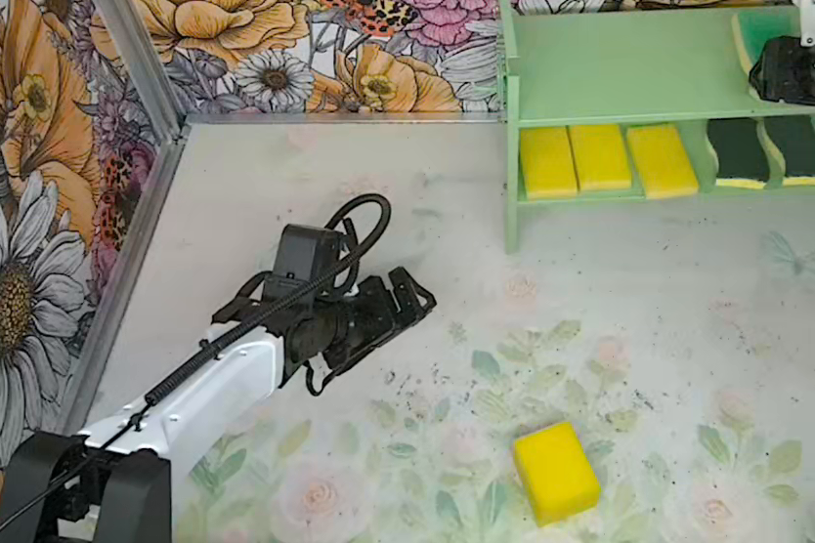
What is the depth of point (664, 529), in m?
0.826
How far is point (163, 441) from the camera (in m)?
0.471
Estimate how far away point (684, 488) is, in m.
0.861
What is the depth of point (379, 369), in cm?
94.8
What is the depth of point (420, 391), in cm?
93.4
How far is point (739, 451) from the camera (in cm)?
88.6
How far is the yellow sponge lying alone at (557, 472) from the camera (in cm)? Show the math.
Actual size ≈ 7.9 cm
Edges: (524, 485), (590, 460)
Apparent size = √((590 − 524)² + (485 − 460)²) = 71 px
Focal length ≈ 740 px
Distance from the camera = focal length × actual size / apparent size = 740 × 7.9 / 71 = 82.3 cm
